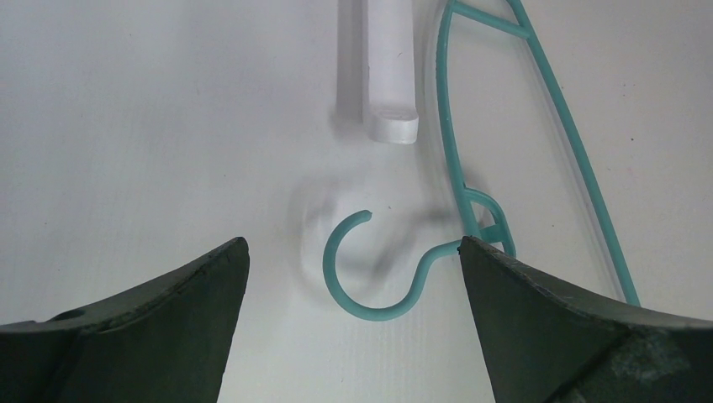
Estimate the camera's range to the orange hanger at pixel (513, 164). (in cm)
I don't see an orange hanger.
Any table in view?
Yep
